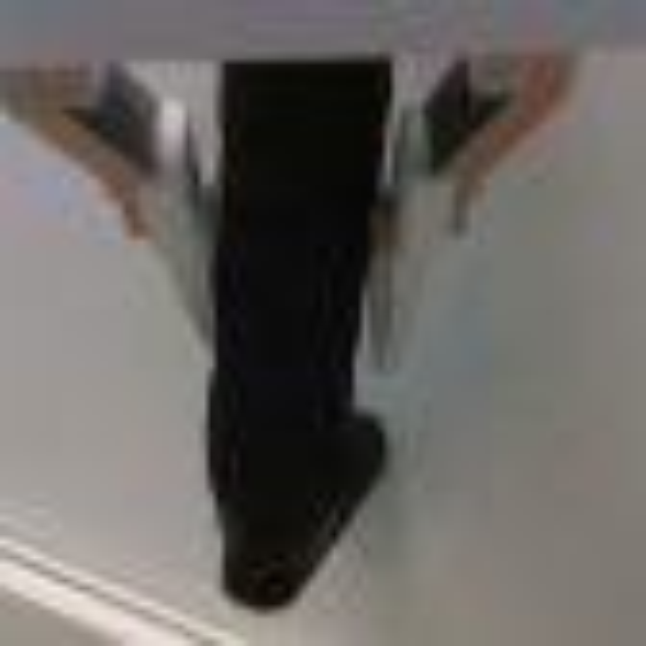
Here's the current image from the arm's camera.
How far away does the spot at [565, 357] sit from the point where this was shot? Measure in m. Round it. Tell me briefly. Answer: Looking through the camera, the spot at [565, 357] is about 0.28 metres away.
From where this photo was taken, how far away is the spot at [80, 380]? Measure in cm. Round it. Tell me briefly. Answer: Looking through the camera, the spot at [80, 380] is about 37 centimetres away.
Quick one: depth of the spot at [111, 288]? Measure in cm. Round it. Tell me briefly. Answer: The spot at [111, 288] appears at a camera distance of 35 centimetres.
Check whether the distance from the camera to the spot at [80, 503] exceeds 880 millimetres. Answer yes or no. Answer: No
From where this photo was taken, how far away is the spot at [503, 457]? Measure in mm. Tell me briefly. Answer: From the viewpoint of this photo, the spot at [503, 457] is 300 millimetres away.
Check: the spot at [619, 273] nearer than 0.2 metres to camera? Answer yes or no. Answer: No
